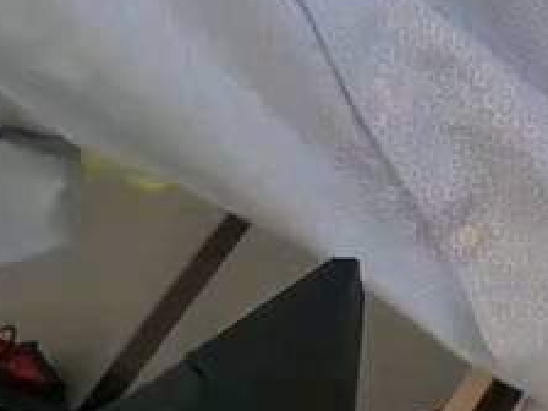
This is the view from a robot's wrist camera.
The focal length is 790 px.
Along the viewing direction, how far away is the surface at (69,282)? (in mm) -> roughly 1865 mm
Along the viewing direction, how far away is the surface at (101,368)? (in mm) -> roughly 1716 mm
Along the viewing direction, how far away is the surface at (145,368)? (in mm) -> roughly 1660 mm
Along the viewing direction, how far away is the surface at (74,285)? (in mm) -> roughly 1854 mm
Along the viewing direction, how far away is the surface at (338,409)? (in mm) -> roughly 93 mm
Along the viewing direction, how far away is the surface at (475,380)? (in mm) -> roughly 512 mm
